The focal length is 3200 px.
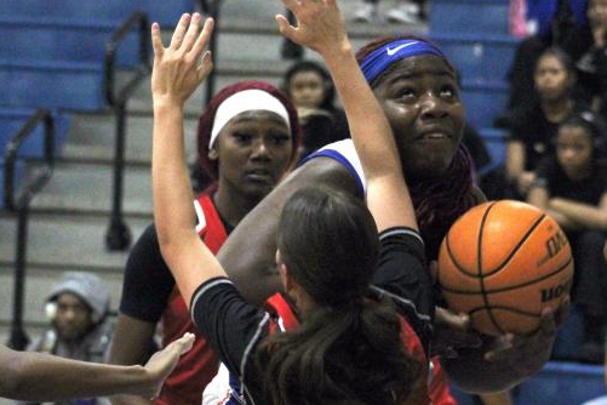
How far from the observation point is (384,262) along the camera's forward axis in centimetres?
583

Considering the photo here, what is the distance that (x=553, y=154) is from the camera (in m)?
16.1

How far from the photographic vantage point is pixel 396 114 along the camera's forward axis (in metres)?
6.32

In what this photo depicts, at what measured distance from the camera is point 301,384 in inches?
215

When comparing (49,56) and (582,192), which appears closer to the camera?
(582,192)

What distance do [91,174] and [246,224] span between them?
13524 mm

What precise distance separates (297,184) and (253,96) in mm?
2318

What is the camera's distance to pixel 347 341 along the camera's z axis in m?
5.52

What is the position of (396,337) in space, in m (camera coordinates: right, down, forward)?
(0.16, 0.23, 5.56)

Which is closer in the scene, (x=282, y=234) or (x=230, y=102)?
(x=282, y=234)

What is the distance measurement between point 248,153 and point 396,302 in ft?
8.36

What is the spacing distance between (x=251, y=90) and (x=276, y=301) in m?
2.71

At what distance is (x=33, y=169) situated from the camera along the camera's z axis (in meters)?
19.7

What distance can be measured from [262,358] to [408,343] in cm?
33

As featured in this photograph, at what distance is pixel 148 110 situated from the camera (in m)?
20.5

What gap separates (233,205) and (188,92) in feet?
7.09

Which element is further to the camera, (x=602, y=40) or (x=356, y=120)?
(x=602, y=40)

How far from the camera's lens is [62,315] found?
1505cm

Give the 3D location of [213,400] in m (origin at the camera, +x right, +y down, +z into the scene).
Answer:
(-0.20, 0.43, 7.01)

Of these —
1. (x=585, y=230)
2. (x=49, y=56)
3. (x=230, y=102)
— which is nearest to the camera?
(x=230, y=102)

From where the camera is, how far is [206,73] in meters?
6.16

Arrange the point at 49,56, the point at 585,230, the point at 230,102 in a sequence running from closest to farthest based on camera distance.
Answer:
the point at 230,102 → the point at 585,230 → the point at 49,56

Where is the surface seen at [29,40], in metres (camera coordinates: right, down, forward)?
(-1.82, -1.08, 21.36)
